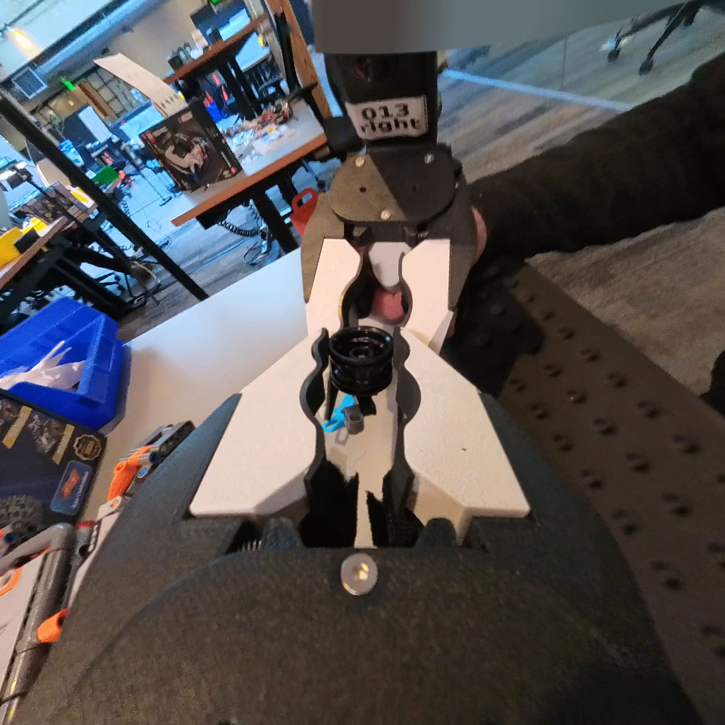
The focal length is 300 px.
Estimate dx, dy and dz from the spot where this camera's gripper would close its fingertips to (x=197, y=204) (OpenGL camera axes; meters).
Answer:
(-0.707, 0.662, -1.149)

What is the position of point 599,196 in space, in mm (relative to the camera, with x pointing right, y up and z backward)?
(186, 130, -240)

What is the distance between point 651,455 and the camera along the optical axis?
6.09 inches

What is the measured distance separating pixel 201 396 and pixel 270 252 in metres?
2.177

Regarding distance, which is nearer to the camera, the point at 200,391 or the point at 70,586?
the point at 70,586

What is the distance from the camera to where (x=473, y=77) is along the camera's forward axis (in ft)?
9.066

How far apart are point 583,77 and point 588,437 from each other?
294.1 cm

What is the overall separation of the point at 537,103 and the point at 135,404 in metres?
2.816

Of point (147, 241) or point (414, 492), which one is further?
point (147, 241)

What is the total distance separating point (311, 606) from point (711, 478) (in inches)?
7.71

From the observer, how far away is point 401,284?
164 millimetres

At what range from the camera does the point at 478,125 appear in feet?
7.135

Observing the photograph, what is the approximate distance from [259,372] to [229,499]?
29.0cm

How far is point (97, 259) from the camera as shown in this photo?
2485mm

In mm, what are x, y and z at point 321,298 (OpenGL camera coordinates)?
(-22, 35, -168)

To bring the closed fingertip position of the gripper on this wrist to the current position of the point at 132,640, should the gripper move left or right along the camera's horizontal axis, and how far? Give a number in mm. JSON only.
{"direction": "left", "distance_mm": 32}

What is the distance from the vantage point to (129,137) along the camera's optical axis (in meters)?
4.270

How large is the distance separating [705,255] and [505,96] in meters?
2.070

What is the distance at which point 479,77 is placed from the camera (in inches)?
106.46

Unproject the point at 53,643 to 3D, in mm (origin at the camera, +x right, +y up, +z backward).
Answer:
(-122, -111, -120)

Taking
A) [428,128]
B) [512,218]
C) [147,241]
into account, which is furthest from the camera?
[147,241]

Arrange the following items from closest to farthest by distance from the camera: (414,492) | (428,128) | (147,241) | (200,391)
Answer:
(414,492) < (428,128) < (200,391) < (147,241)

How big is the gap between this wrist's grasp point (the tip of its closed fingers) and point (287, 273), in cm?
33.3

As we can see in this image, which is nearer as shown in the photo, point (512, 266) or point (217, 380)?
point (512, 266)

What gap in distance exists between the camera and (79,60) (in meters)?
4.376

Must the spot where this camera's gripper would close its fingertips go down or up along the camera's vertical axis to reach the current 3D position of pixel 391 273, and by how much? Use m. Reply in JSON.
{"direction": "up", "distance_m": 0.039}

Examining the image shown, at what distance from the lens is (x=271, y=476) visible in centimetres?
6.9
